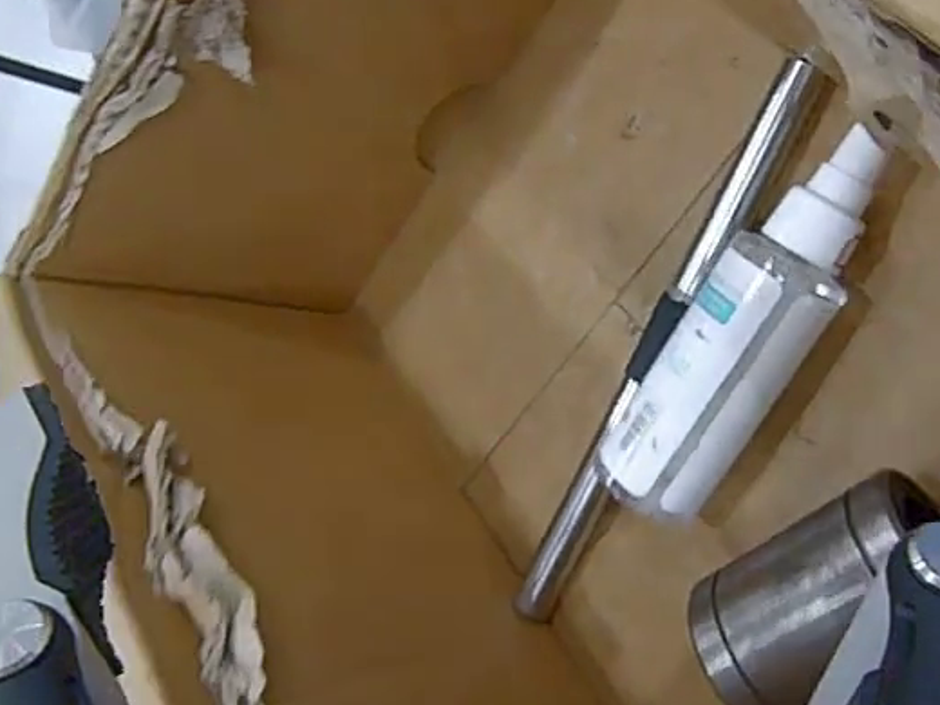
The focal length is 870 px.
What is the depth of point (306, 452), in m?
0.326
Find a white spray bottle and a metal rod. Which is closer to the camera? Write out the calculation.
White spray bottle: at (770, 291), depth: about 26.3 cm
Metal rod: at (794, 85), depth: about 29.0 cm
Comparison: 26.3 < 29.0
Closer: white spray bottle
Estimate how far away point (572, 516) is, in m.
0.325
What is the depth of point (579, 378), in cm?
34.3
